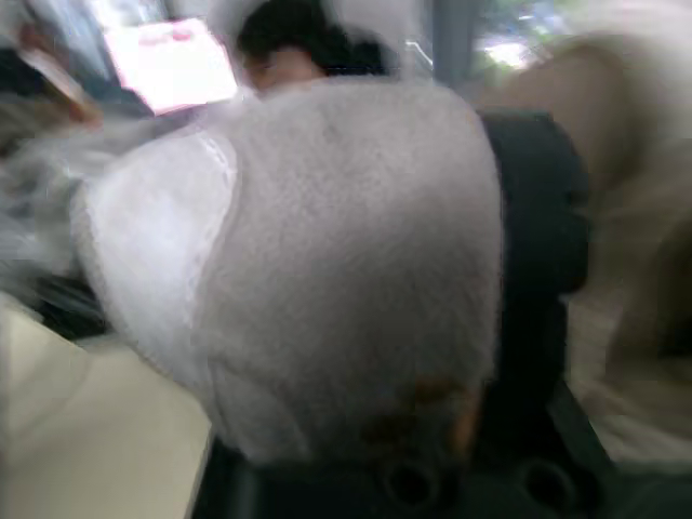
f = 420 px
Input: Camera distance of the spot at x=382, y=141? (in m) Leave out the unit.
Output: 0.063
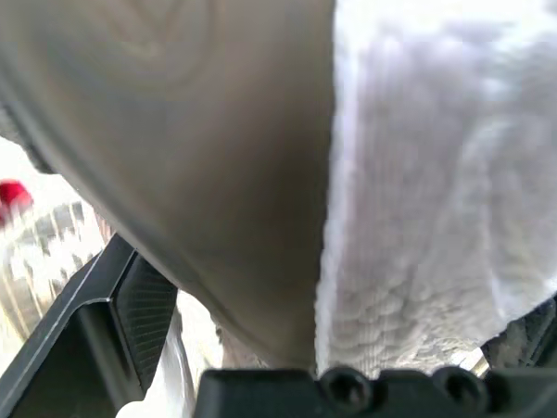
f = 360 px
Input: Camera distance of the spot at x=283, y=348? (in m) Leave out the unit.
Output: 0.075
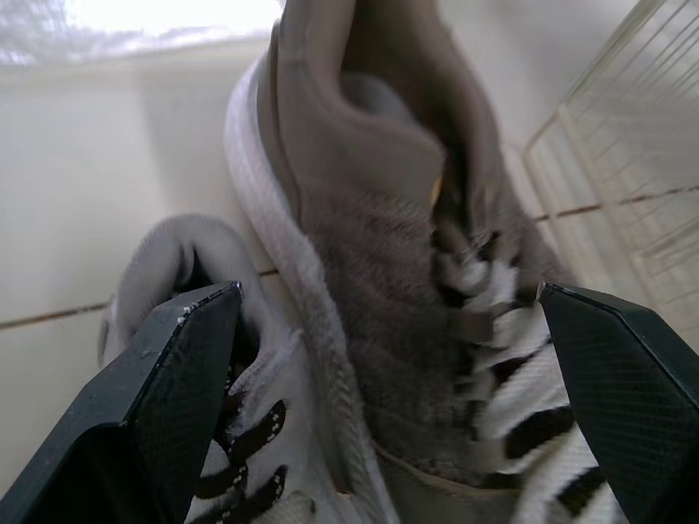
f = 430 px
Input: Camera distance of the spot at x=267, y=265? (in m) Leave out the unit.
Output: 0.171
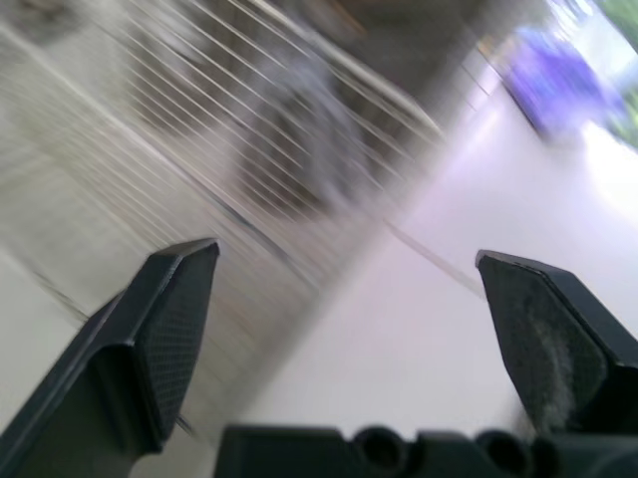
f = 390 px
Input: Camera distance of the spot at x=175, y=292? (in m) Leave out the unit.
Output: 0.071
